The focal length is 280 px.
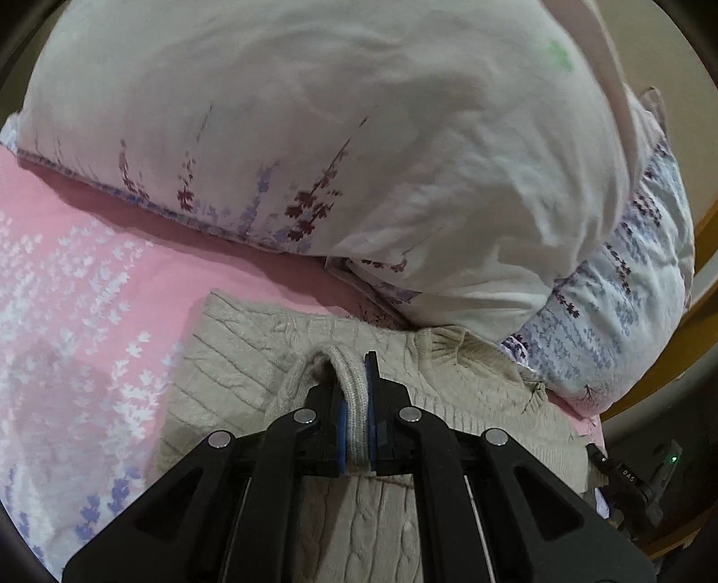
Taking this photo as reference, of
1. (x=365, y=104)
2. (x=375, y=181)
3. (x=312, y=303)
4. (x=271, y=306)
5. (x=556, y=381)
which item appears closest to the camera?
(x=365, y=104)

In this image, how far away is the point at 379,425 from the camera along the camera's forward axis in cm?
7.7

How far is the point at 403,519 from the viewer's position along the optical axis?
107 millimetres

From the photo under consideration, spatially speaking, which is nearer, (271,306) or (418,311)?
(271,306)

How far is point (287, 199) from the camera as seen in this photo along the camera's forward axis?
11.9 centimetres

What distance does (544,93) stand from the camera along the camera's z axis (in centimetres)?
7.8

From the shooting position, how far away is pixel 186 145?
90 mm

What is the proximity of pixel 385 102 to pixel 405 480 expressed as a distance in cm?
17.5

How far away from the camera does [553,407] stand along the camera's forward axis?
0.26 m

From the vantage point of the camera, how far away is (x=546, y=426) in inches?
9.41

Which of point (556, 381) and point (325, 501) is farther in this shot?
point (556, 381)

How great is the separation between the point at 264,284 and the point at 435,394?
13.3cm

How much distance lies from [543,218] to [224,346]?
168mm

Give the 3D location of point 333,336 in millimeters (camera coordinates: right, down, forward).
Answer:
(-14, 26, 153)

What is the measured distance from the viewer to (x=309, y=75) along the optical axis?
0.08 metres

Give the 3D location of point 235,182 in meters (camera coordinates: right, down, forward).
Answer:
(-0.055, -0.049, 0.110)

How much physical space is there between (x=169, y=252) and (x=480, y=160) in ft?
0.54
